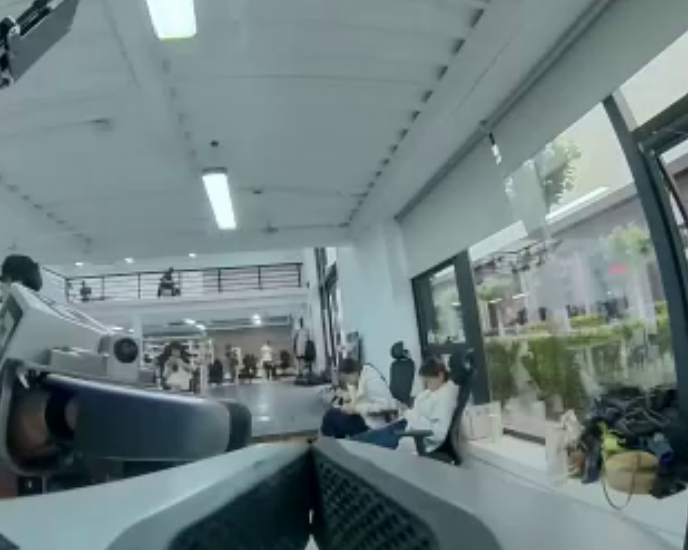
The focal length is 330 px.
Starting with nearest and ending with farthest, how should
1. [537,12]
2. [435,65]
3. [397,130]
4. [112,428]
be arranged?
[112,428], [537,12], [435,65], [397,130]

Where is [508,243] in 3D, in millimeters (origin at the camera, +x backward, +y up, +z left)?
(-2238, 214, -1144)

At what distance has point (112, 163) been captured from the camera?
2.320m

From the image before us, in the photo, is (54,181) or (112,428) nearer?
(112,428)

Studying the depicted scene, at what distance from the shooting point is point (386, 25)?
65.20 inches

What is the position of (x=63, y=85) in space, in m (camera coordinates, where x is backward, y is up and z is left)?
(-1.491, 1.178, 1.693)

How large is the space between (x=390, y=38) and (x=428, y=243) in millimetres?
1832

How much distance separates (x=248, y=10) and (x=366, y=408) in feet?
9.182

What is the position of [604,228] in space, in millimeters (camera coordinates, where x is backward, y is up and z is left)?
(-1537, 239, -1359)

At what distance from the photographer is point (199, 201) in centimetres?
319.6

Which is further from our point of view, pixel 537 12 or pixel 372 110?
pixel 372 110

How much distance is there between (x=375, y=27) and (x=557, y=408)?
251.4 centimetres

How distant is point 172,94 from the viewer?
6.117 ft

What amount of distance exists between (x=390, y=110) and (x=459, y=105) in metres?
0.560

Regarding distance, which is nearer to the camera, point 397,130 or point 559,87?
point 559,87

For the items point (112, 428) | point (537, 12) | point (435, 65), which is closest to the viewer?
point (112, 428)

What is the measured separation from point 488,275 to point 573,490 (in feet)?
5.079

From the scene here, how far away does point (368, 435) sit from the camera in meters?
2.266

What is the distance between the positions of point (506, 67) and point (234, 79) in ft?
5.383

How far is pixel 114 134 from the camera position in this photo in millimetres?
2030

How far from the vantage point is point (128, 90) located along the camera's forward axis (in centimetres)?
169.4

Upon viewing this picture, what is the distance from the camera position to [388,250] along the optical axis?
11.851 ft

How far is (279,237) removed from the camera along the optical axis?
394.4 centimetres
